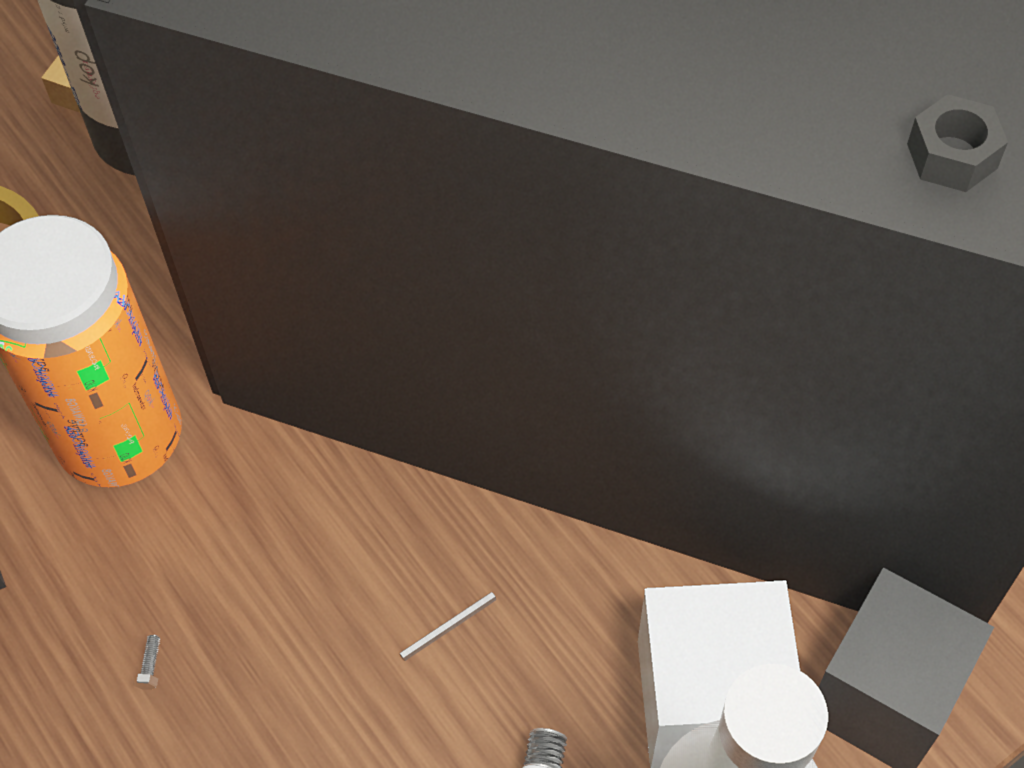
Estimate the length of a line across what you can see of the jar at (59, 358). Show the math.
Real span ≈ 6.1 cm
Endpoints: (12, 377), (145, 324)
Apparent span = sqrt((145 - 12)^2 + (377 - 324)^2) = 143 px
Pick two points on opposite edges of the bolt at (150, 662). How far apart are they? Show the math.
Real span ≈ 2.5 cm
Endpoints: (143, 688), (159, 637)
Apparent span = sqrt((159 - 143)^2 + (688 - 637)^2) = 53 px
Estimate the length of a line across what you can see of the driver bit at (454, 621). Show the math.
Real span ≈ 5.1 cm
Endpoints: (401, 657), (494, 595)
Apparent span = sqrt((494 - 401)^2 + (657 - 595)^2) = 112 px
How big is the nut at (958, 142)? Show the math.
Real span ≈ 2.9 cm
Endpoints: (911, 130), (1002, 155)
Apparent span = sqrt((1002 - 911)^2 + (155 - 130)^2) = 94 px
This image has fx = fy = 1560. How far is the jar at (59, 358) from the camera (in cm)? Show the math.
Depth = focal length * real span / apparent span = 1560 * 6.1 / 143 = 66.5 cm
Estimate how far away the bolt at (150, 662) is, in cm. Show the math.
Depth = focal length * real span / apparent span = 1560 * 2.5 / 53 = 73.6 cm
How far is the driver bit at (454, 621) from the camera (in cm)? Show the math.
Depth = focal length * real span / apparent span = 1560 * 5.1 / 112 = 71.0 cm
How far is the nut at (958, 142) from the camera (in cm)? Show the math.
Depth = focal length * real span / apparent span = 1560 * 2.9 / 94 = 48.1 cm
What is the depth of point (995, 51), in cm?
52.8
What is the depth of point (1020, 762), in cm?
142.4
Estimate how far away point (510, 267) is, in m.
0.587
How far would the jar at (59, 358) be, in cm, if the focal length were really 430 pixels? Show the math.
Depth = focal length * real span / apparent span = 430 * 6.1 / 143 = 18.3 cm
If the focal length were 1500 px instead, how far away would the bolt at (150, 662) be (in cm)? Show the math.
Depth = focal length * real span / apparent span = 1500 * 2.5 / 53 = 70.8 cm
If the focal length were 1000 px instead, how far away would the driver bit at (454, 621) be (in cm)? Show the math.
Depth = focal length * real span / apparent span = 1000 * 5.1 / 112 = 45.5 cm
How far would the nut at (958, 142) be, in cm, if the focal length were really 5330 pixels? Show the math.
Depth = focal length * real span / apparent span = 5330 * 2.9 / 94 = 164.4 cm
